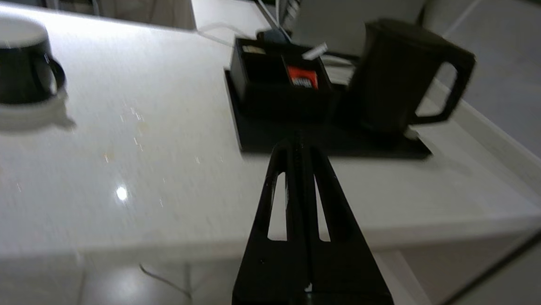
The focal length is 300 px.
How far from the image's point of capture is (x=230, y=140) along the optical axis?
45.5 centimetres

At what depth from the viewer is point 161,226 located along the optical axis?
316 millimetres

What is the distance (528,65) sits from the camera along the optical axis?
1.893 feet

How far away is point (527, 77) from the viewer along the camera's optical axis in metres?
0.578

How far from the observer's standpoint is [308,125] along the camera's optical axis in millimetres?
530

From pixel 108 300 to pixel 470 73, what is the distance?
122.5cm

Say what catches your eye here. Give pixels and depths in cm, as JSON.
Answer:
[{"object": "black cup", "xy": [11, 64], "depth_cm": 35.3}, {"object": "tall black kettle", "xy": [400, 76], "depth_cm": 46.4}]

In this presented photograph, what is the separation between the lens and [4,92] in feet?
1.220

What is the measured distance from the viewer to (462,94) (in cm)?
47.6

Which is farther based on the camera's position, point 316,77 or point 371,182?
point 316,77

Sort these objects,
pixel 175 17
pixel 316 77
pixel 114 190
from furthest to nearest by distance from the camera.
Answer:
pixel 175 17 → pixel 316 77 → pixel 114 190

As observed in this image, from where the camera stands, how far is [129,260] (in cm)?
28.9

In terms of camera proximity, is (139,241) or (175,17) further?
(175,17)

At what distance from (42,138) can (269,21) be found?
75.5 centimetres

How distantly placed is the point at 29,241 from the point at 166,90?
313 millimetres

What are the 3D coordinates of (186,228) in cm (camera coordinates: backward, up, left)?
(-32.0, -8.2, 9.0)

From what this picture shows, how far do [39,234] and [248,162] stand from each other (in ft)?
0.801

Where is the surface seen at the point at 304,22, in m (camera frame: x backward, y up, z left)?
(-0.729, 0.314, -0.082)
